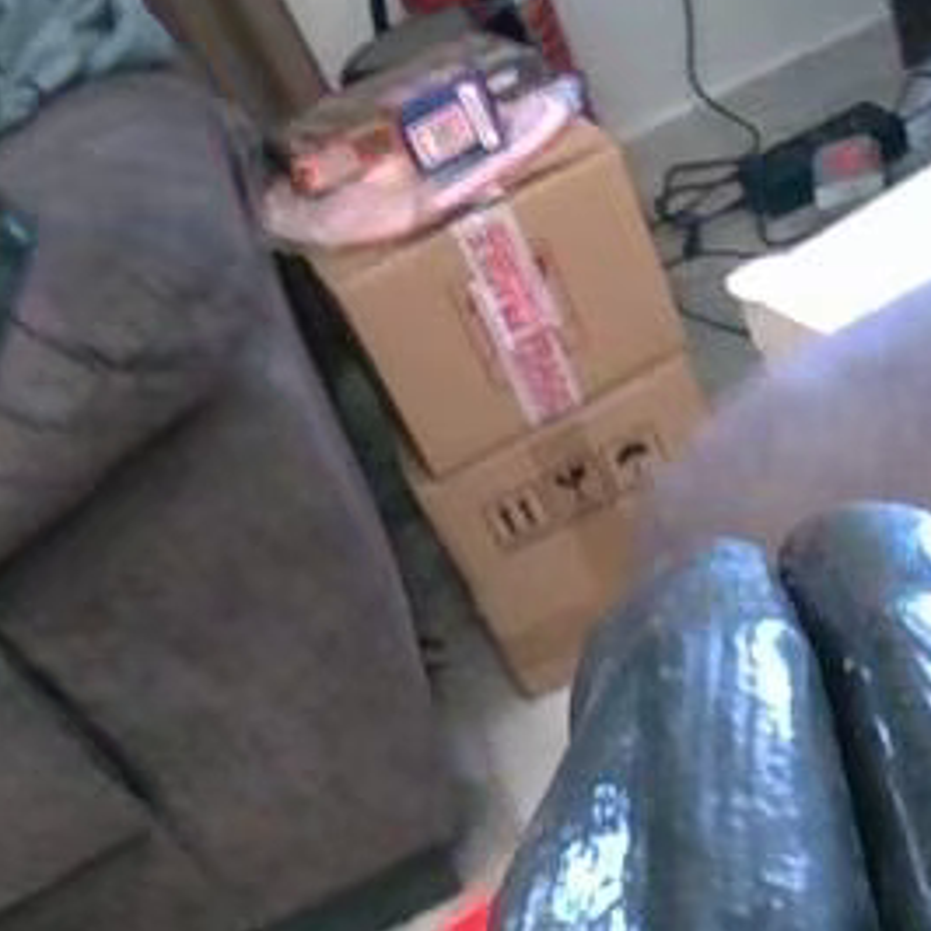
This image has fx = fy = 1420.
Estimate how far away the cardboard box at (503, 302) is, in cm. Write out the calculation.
Physical size: about 22.1 cm
Edge pixels: (377, 368), (647, 228)
Apparent size = sqrt((647 - 377)^2 + (368 - 228)^2) = 304 px
Distance from the camera = focal length * physical size / apparent size = 1420 * 22.1 / 304 = 103.2 cm
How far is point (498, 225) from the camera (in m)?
0.99
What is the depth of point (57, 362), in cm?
73.3
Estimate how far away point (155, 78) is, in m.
1.02
